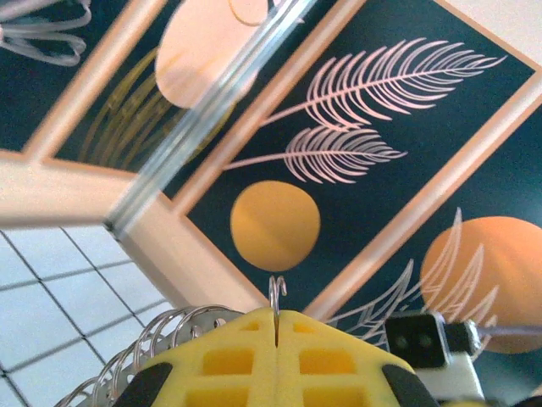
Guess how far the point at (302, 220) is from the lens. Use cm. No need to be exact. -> 65
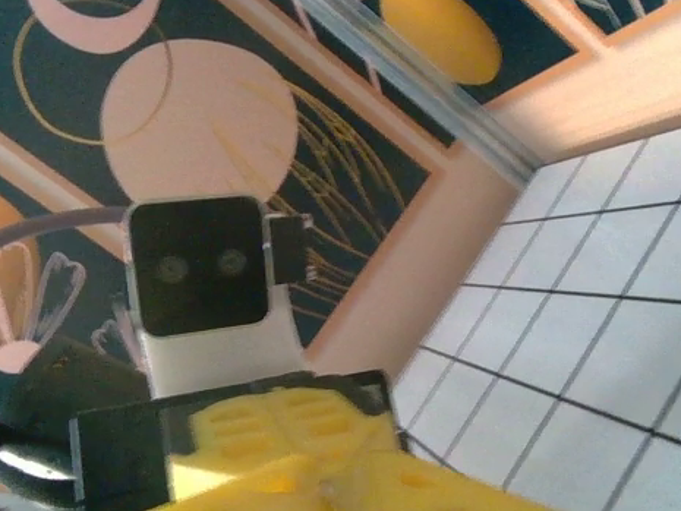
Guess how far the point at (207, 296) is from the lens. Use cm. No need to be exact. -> 18
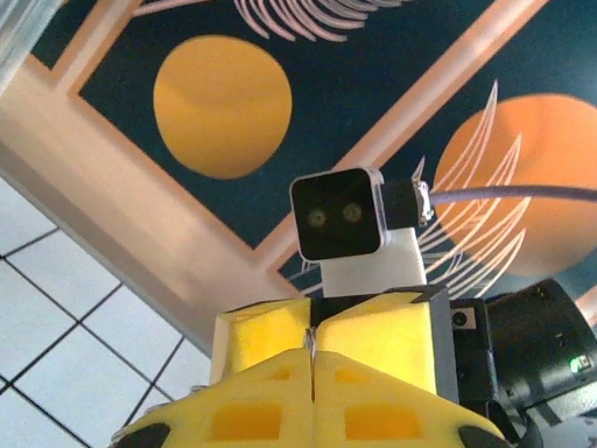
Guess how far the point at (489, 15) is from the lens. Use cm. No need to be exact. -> 51
